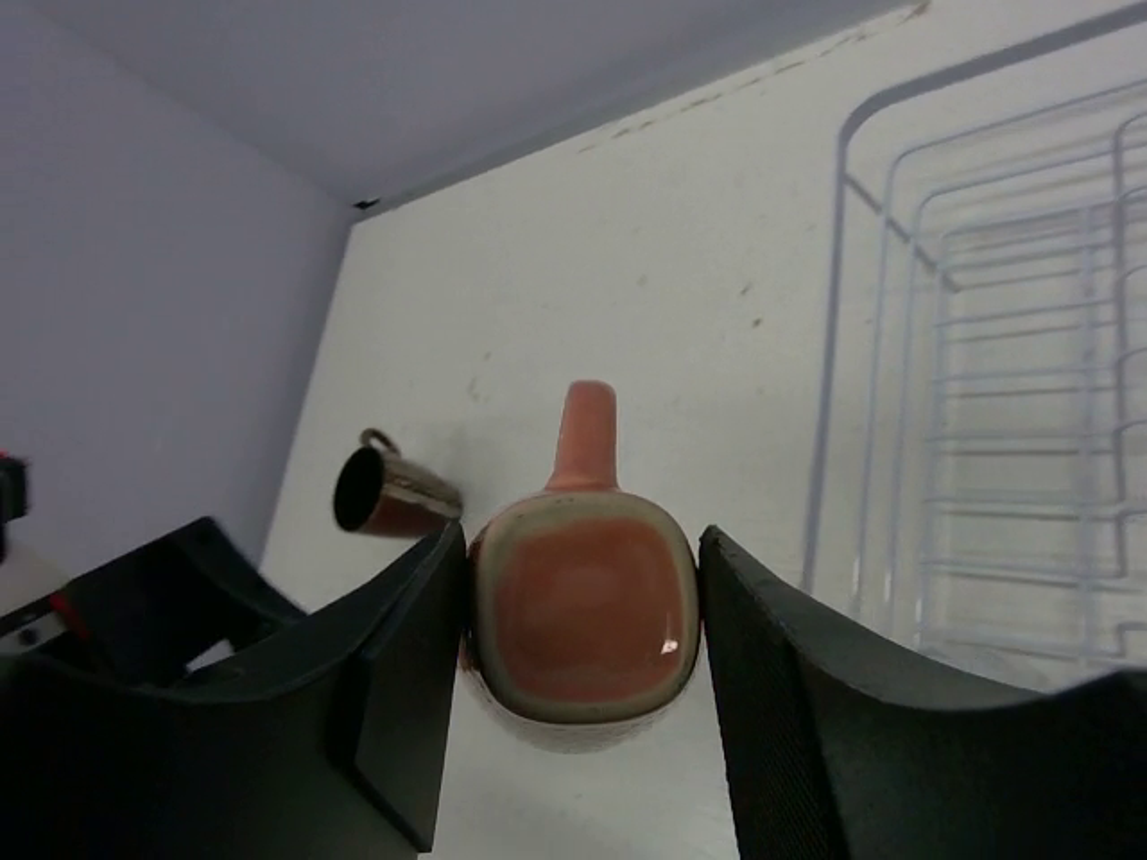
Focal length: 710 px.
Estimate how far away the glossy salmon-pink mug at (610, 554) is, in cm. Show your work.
True size ≈ 4.3 cm
Opposite edges: (472, 554), (690, 554)
Apparent size = 690 - 472 = 218 px
Distance = focal length · true size / apparent size = 710 · 4.3 / 218 = 14.0 cm
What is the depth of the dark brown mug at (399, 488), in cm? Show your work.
True size ≈ 6.3 cm
Opposite edges: (366, 533), (418, 465)
Apparent size = √((418 - 366)² + (533 - 465)²) = 86 px
Distance = focal length · true size / apparent size = 710 · 6.3 / 86 = 52.0 cm
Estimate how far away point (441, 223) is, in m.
0.720
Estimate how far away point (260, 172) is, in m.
0.813
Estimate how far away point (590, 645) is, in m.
0.133
